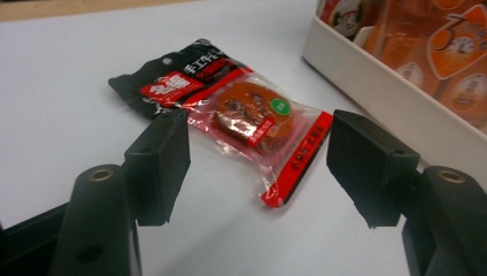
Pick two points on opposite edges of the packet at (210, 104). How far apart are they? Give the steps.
True size ≈ 15.5 cm
Opposite edges: (145, 64), (308, 165)
Apparent size = √((308 - 145)² + (165 - 64)²) = 192 px
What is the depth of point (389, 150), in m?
0.073
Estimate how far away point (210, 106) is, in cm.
18.4
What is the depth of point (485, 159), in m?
0.178
